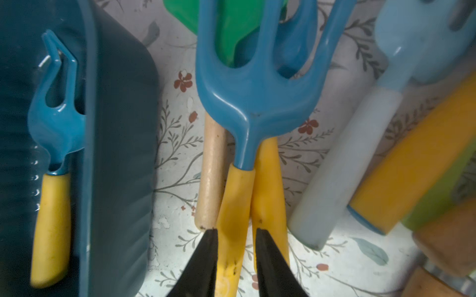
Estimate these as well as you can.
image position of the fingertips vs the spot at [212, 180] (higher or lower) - lower
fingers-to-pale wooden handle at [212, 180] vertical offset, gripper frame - up by 1.5 centimeters
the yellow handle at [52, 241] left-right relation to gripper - left
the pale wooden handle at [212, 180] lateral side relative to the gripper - left
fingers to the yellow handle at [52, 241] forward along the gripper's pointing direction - 3.2 centimeters
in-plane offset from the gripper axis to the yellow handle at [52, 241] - left by 16.4 centimeters and down by 5.0 centimeters
